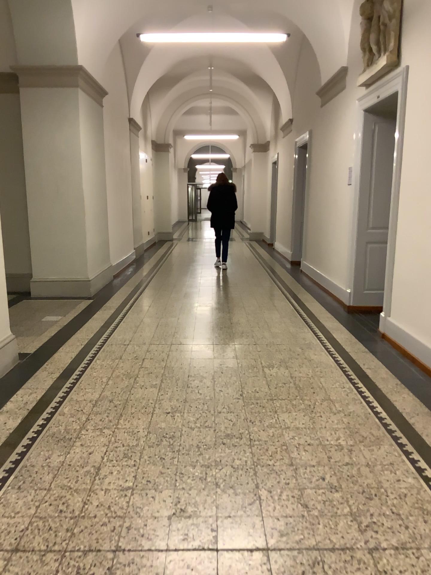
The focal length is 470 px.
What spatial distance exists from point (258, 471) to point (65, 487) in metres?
0.94

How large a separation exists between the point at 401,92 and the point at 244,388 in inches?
118

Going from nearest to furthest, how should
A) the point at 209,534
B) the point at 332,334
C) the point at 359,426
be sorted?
the point at 209,534 → the point at 359,426 → the point at 332,334

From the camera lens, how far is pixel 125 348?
14.0 feet

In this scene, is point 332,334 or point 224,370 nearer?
point 224,370

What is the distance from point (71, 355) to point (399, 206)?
3.25m

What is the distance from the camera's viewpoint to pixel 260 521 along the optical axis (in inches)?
80.0

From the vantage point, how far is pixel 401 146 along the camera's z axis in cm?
430

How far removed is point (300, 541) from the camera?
1.92 meters

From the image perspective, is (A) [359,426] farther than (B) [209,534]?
Yes

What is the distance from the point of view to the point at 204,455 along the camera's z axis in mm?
2545

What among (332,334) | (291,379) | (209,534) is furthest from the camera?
(332,334)

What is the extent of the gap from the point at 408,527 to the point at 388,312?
2946mm

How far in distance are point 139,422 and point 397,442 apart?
4.97 feet

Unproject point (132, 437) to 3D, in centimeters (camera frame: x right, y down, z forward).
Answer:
(-47, 90, 273)

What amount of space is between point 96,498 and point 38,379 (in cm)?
161

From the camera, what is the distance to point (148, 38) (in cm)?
488

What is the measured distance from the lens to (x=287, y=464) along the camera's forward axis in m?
2.45

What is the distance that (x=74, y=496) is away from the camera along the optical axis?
86.6 inches

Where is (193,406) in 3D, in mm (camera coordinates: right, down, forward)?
(-142, 826, 3129)

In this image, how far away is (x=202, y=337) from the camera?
4.59 meters

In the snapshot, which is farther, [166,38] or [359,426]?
[166,38]

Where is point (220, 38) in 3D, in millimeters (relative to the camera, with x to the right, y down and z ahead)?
(54, -2441, 4770)
